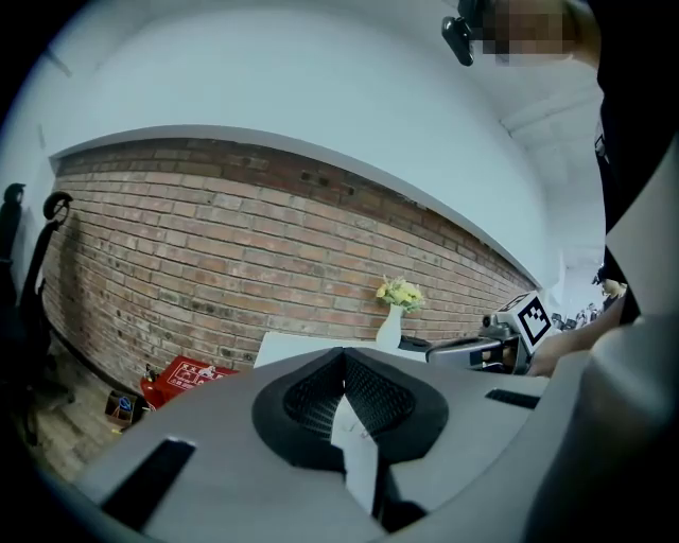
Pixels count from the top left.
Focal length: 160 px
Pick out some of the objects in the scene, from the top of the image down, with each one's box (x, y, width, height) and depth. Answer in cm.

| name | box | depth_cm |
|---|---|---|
| yellow flower bouquet | [376, 277, 48, 36] | 62.7 |
| white flower vase | [376, 304, 27, 46] | 62.8 |

